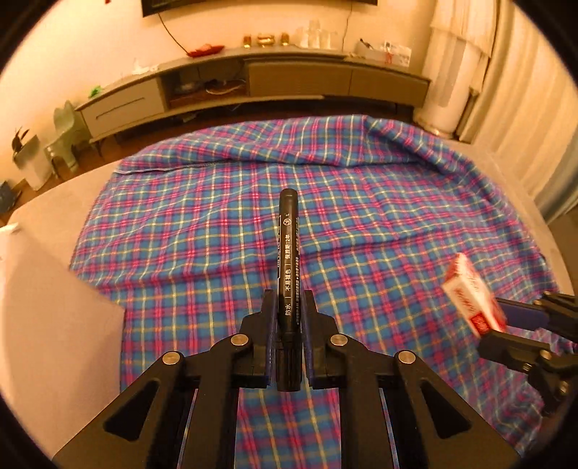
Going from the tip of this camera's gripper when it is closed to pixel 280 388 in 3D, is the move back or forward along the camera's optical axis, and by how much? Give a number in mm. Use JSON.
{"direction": "back", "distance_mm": 33}

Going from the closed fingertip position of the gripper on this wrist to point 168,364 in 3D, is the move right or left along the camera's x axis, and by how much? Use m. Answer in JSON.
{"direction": "left", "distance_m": 0.039}

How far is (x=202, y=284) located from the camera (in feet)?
0.526

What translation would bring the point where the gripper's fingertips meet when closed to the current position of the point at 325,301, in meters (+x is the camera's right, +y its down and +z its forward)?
(0.029, 0.010, 0.023)

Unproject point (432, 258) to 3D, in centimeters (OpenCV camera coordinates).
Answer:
(13.5, 1.8, 17.3)

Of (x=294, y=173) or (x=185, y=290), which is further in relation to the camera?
(x=294, y=173)

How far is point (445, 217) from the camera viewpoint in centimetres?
20.2

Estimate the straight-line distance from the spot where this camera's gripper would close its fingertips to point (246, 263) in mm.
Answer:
52

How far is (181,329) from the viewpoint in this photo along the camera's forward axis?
0.459ft

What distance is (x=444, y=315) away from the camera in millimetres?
143

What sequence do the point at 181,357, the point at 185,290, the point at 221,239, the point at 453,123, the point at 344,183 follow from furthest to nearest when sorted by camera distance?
the point at 453,123 → the point at 344,183 → the point at 221,239 → the point at 185,290 → the point at 181,357

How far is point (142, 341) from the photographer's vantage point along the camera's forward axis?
0.430 ft

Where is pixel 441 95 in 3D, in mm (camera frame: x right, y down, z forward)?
(1052, -973, 984)

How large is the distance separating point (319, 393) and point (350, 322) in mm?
54

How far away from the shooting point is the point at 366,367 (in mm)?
61

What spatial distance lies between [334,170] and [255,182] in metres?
0.089

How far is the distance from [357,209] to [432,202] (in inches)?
4.02

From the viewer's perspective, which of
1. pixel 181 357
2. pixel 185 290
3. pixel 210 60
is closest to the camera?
pixel 181 357

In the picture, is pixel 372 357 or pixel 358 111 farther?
pixel 358 111

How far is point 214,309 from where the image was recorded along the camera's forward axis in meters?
0.150

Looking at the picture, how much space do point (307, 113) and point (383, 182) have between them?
122.7 cm

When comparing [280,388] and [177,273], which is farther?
[177,273]

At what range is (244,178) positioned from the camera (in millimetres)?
228

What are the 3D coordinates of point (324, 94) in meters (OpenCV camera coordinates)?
(0.220, -0.825, 1.062)

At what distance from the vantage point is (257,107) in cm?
127.0

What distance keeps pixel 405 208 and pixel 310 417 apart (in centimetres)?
20.5

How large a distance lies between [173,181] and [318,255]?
18.2 cm
